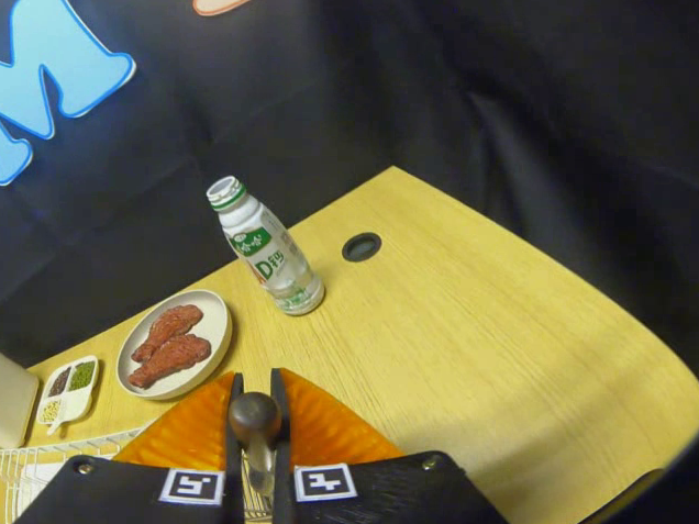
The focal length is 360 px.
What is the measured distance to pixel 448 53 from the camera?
551mm

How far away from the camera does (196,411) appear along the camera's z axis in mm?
103

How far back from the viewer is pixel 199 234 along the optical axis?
586 millimetres

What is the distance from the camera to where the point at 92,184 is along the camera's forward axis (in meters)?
0.476

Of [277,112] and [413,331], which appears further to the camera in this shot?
[277,112]

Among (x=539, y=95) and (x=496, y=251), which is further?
(x=539, y=95)

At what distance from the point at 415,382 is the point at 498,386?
72mm

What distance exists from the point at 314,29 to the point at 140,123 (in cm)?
34.9

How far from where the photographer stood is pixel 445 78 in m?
0.600

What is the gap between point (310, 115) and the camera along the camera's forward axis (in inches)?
22.02

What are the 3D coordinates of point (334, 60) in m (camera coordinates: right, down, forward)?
(-0.005, -0.387, 0.524)

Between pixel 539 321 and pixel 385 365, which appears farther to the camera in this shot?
pixel 385 365

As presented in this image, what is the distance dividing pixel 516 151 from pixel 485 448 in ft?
1.972

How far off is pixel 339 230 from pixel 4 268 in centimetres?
64.8

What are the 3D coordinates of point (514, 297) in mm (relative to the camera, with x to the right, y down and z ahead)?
(159, 40, 316)

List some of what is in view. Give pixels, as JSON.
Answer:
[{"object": "spoon", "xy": [255, 421]}]

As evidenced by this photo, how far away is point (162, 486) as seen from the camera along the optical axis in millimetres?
59

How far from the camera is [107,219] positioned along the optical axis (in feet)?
1.681
